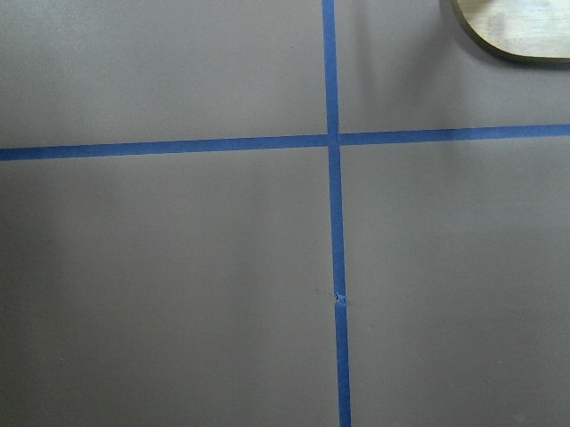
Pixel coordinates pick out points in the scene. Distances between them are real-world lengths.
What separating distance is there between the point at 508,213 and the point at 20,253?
0.405 m

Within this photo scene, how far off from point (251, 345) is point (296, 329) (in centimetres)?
3.9

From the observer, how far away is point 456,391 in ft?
1.144

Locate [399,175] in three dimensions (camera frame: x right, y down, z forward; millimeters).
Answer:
(95, -33, 344)

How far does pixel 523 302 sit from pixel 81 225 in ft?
1.226

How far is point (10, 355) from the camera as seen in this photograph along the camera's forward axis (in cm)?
34.0

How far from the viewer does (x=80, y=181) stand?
0.339 meters

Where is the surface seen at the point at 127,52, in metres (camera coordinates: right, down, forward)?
(-0.129, -0.134, 0.338)

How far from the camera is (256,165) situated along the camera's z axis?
0.342 m

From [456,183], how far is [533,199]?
0.219ft

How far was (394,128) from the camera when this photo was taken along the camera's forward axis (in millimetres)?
343

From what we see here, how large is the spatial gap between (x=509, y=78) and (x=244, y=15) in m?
0.226

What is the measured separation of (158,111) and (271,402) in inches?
10.17

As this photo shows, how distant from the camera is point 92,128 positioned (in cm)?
33.8

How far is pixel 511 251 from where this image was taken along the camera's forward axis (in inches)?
13.68

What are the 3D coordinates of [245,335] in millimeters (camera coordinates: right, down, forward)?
(-33, 100, 344)

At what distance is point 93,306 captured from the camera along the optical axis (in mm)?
341

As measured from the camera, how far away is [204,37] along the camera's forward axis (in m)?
0.339
